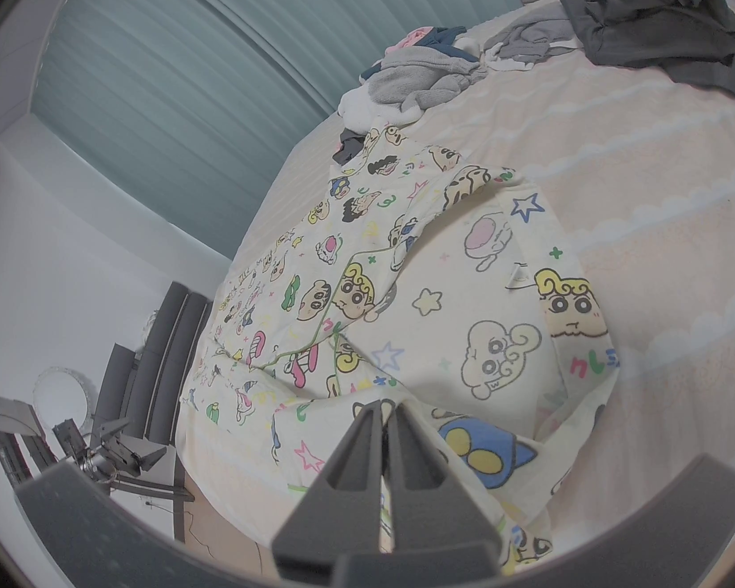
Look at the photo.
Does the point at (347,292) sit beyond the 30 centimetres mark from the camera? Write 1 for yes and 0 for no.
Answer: 0
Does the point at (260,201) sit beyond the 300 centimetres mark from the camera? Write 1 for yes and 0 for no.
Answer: 0
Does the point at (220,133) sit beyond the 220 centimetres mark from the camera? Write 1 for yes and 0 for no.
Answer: 0
